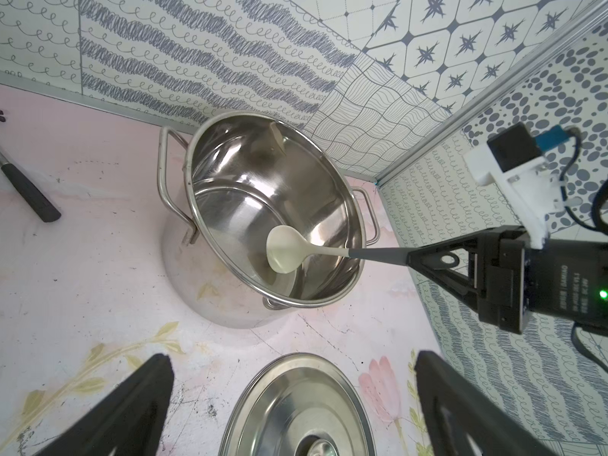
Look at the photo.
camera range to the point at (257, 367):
378 millimeters
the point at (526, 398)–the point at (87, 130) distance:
985 millimeters
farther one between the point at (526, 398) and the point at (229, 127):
The point at (526, 398)
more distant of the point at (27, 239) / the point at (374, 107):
The point at (374, 107)
